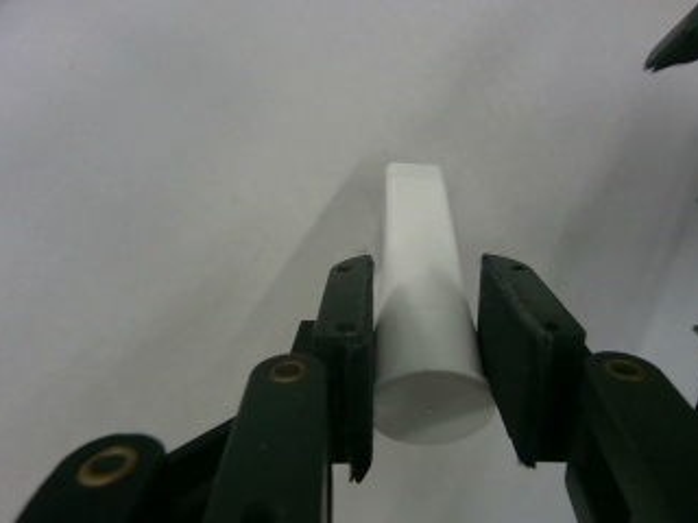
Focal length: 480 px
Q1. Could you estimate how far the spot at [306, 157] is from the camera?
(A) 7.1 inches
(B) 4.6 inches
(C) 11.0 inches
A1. (A)

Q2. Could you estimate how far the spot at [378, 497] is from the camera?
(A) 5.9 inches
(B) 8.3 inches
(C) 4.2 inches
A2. (A)

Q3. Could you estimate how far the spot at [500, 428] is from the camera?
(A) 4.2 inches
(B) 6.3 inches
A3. (B)

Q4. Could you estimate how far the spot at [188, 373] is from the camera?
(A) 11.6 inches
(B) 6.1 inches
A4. (B)

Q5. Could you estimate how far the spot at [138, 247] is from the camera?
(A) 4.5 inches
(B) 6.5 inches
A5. (B)

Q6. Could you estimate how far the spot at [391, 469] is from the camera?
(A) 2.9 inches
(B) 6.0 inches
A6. (B)

